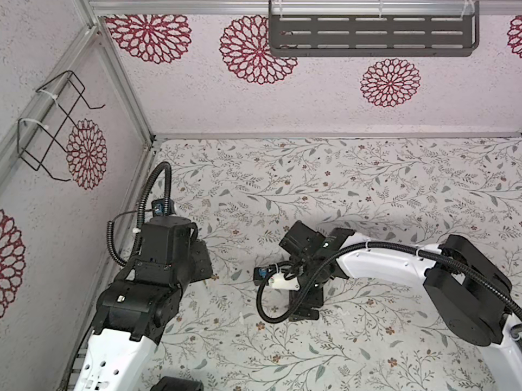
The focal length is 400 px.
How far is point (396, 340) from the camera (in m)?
0.85
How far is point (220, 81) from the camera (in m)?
1.13
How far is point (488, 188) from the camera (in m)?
1.11
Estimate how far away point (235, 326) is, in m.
0.87
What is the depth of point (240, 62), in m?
1.09
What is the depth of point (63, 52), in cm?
88.0
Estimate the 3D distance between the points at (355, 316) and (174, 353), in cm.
38.7
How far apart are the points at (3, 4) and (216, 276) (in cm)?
66.5
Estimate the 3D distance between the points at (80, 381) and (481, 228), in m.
0.90
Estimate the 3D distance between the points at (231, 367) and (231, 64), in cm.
74.3
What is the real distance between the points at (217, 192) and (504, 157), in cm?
83.7
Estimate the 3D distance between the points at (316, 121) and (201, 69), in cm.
36.5
